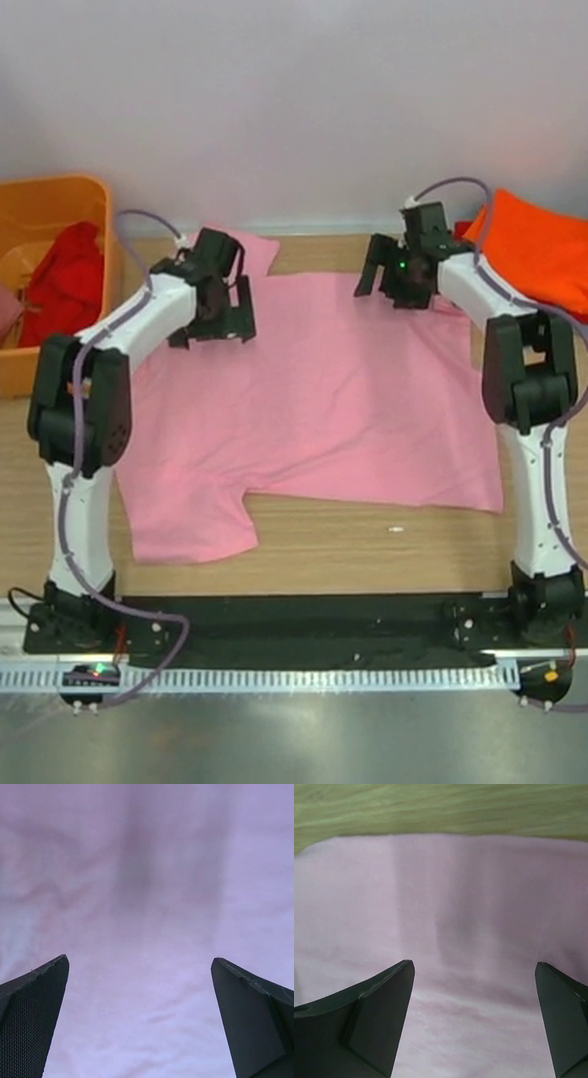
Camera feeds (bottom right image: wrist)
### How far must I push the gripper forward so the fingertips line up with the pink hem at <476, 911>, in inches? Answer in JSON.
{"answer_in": 1.3}

